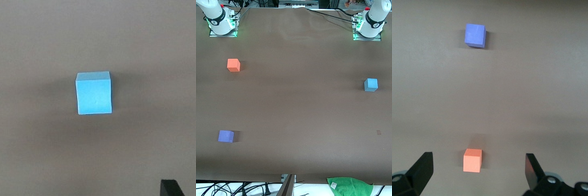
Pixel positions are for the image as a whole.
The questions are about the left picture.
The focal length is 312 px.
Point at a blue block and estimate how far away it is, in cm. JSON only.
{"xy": [94, 92], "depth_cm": 53.1}
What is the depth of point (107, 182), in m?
0.635
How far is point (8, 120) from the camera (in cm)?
61.1
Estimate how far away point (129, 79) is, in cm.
58.6
